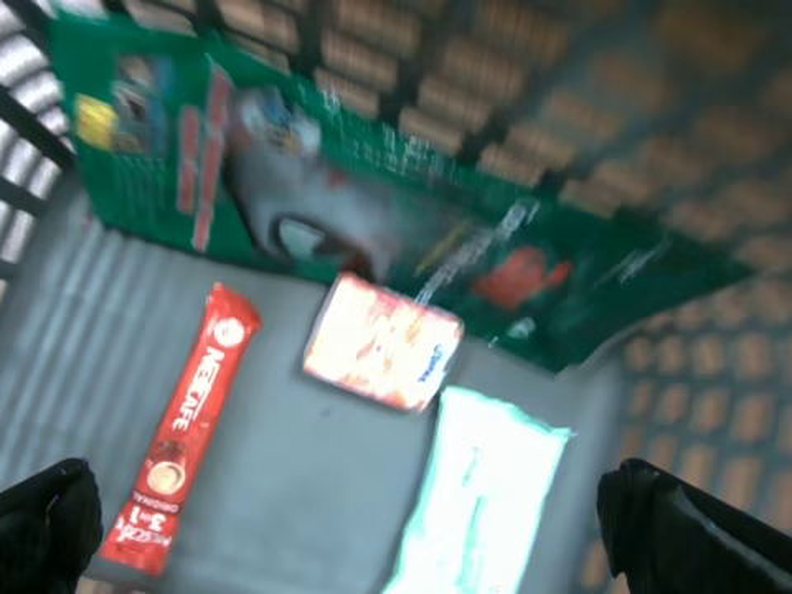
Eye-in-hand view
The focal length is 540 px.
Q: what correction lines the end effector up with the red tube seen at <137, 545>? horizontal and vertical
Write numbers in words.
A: eleven centimetres left; sixteen centimetres down
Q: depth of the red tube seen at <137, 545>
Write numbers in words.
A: twenty-eight centimetres
